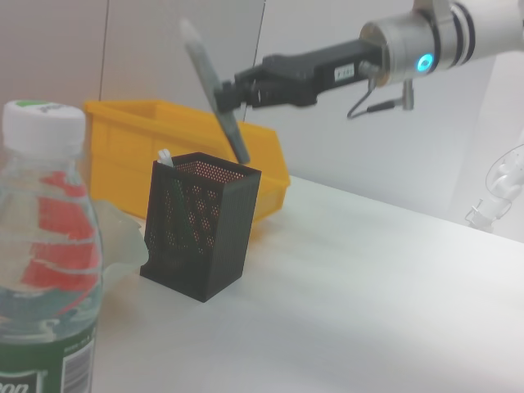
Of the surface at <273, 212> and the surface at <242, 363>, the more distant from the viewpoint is the surface at <273, 212>.
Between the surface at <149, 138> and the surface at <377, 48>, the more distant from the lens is the surface at <149, 138>.
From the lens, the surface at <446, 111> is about 838 mm away.
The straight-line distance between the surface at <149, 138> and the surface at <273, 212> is 176 mm.
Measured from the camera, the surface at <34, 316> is 213 mm away.
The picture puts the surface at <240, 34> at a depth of 854 mm.
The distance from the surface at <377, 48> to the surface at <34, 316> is 335 mm.
